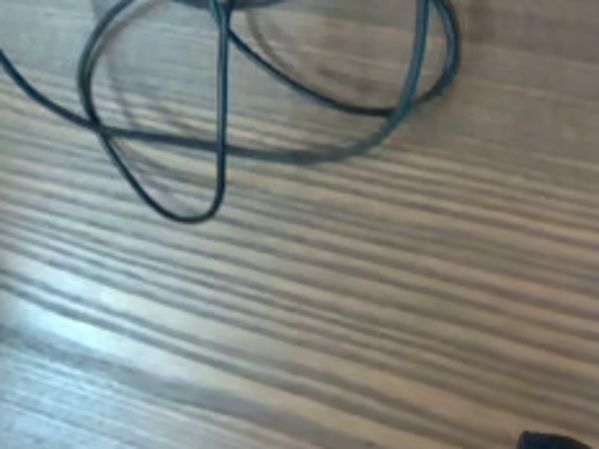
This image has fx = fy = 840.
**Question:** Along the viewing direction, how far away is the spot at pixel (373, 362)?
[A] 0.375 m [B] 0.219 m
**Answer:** [A] 0.375 m

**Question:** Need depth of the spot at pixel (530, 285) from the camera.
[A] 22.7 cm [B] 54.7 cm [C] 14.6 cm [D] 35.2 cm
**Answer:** [D] 35.2 cm

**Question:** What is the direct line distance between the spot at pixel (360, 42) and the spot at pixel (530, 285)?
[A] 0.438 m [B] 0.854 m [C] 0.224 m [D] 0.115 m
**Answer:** [D] 0.115 m

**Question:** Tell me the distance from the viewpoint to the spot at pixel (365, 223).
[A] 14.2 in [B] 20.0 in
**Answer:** [A] 14.2 in

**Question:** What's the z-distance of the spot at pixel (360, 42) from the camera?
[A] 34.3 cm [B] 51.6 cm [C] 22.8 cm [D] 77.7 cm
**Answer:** [A] 34.3 cm

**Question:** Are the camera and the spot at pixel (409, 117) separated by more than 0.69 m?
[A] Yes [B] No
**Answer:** [B] No

